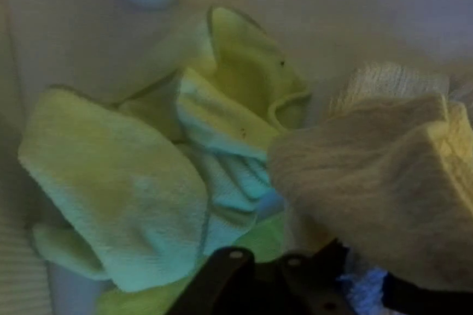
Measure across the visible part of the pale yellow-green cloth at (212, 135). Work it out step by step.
True size ≈ 20.4 cm
Endpoints: (60, 211), (306, 89)
Apparent size = √((306 − 60)² + (211 − 89)²) = 275 px
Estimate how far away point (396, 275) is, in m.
0.11
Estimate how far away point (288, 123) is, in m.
0.33
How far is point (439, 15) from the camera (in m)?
0.35
